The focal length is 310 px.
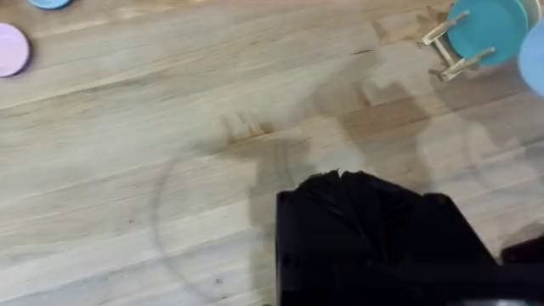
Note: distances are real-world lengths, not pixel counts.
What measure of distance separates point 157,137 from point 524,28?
55.2 cm

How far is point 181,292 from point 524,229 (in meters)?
0.574

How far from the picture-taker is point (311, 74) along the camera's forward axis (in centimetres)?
50.3

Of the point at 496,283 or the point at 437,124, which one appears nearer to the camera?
the point at 496,283

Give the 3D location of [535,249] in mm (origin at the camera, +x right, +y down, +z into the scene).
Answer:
(441, 155, 514)

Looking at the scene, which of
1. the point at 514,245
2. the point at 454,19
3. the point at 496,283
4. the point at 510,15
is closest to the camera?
the point at 496,283

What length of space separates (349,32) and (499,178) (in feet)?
1.159

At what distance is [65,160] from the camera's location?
1.534 feet

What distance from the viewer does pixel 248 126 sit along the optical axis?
0.492m

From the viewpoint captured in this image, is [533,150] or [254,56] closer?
[254,56]

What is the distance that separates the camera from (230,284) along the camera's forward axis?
1.576 ft

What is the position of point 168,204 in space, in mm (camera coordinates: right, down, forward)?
(-155, 75, 478)

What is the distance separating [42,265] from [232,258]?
0.280 m

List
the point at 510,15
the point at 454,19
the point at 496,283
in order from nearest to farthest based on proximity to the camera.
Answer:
the point at 496,283, the point at 510,15, the point at 454,19

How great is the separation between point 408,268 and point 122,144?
45.7 cm

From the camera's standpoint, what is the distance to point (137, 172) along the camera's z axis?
475 mm

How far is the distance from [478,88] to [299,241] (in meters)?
0.545

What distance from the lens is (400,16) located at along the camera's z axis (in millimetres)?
520

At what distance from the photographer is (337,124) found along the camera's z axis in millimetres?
504

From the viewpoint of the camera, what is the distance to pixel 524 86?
535mm

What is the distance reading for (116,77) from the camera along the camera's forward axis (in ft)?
1.567

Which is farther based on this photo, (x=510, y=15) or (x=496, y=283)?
(x=510, y=15)

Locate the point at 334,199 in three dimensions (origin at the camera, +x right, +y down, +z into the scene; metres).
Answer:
(0.034, 0.022, 0.161)
